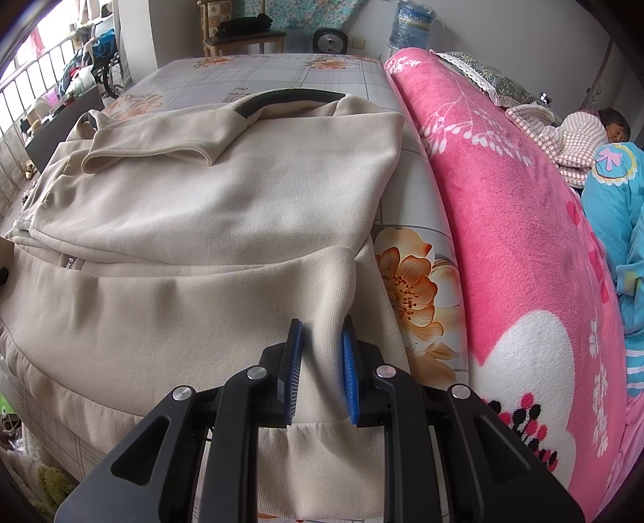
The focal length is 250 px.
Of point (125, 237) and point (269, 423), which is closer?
point (269, 423)

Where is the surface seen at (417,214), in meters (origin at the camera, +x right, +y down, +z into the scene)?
(0.073, -0.038, 0.170)

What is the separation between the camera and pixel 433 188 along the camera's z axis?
0.195 meters

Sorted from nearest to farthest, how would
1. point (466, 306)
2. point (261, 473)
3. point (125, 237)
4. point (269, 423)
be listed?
point (269, 423) < point (261, 473) < point (125, 237) < point (466, 306)

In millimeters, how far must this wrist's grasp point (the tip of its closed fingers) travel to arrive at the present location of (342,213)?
74

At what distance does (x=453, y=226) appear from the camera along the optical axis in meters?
0.192

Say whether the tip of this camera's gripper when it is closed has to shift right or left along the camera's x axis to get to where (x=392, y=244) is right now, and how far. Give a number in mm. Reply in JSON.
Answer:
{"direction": "right", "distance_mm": 46}

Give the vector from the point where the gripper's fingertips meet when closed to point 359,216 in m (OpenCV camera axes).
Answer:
(0.024, -0.067, 0.020)

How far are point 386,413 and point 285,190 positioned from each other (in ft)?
0.479

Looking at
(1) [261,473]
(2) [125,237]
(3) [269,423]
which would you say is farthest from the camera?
(2) [125,237]

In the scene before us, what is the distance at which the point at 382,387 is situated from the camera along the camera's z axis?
7.3 centimetres

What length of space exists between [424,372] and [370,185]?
124mm

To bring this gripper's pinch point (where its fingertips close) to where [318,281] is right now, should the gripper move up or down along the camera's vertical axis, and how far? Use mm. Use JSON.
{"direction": "up", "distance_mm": 29}

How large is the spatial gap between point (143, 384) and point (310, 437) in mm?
98

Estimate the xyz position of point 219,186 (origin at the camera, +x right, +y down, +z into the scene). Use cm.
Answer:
(-7.1, -5.6, 16.0)

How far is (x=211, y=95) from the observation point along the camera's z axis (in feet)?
0.936

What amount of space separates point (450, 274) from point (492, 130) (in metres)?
0.272

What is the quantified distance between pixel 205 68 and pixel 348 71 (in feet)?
1.007

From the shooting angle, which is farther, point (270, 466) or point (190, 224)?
point (190, 224)

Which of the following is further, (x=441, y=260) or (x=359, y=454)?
(x=441, y=260)

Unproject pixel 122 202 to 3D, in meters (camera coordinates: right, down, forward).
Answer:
(-0.170, -0.055, 0.159)

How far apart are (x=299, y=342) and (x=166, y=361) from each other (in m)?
0.082

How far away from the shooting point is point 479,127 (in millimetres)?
238

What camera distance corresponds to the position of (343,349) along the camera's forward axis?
10.3 centimetres

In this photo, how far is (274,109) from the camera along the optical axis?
0.203 meters

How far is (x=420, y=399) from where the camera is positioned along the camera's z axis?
2.46 inches

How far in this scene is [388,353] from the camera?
0.377 ft
